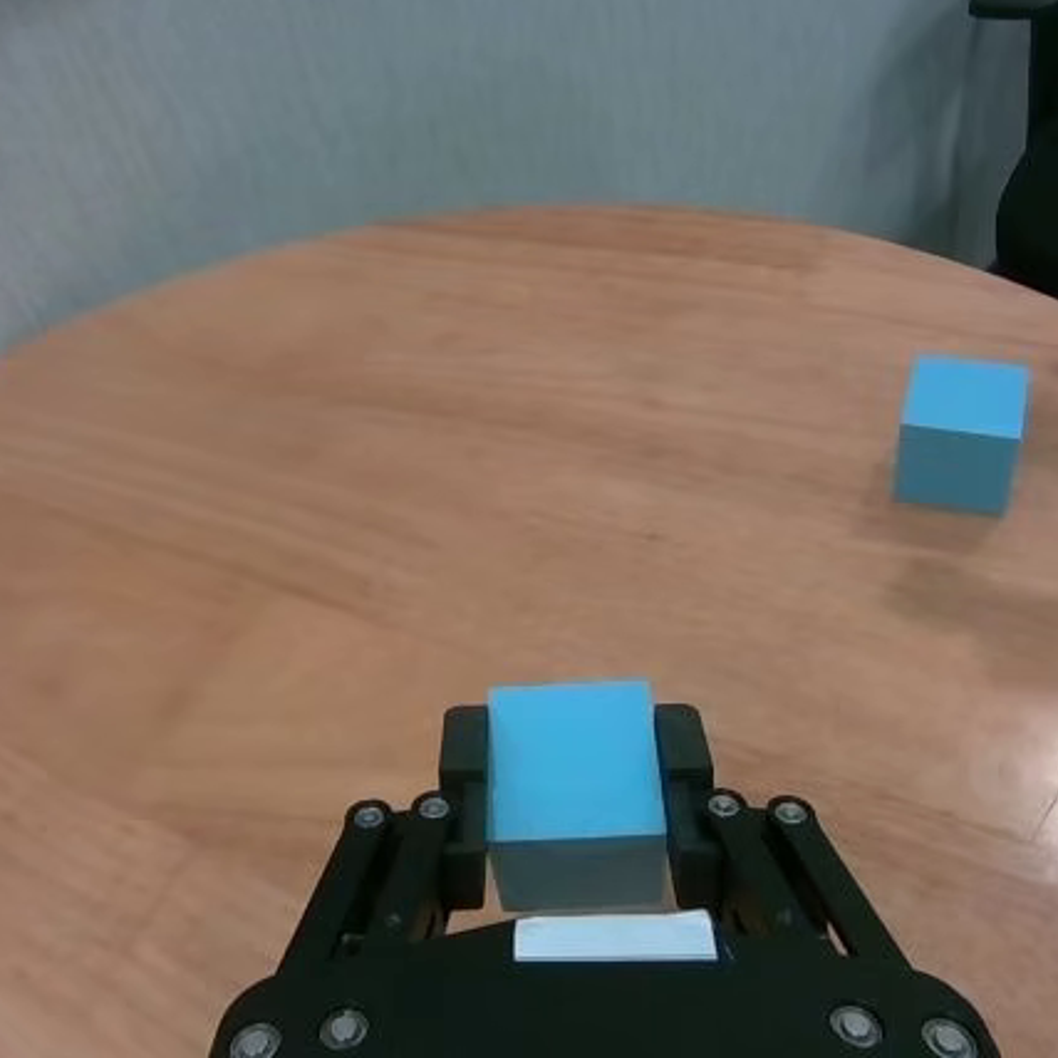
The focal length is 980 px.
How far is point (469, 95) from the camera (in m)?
0.595
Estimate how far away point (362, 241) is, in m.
0.447
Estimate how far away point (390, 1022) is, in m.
0.096
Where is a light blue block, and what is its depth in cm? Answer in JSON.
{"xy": [965, 407], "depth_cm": 25.8}
